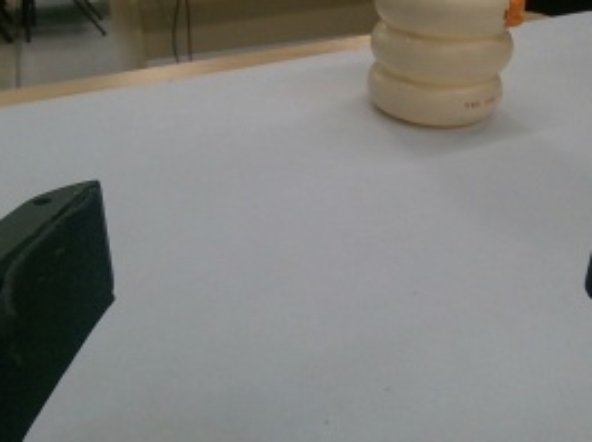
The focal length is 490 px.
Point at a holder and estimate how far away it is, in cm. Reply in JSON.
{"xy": [443, 45], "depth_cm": 32.6}
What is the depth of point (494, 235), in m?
0.255
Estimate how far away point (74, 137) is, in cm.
34.6
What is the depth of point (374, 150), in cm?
33.2
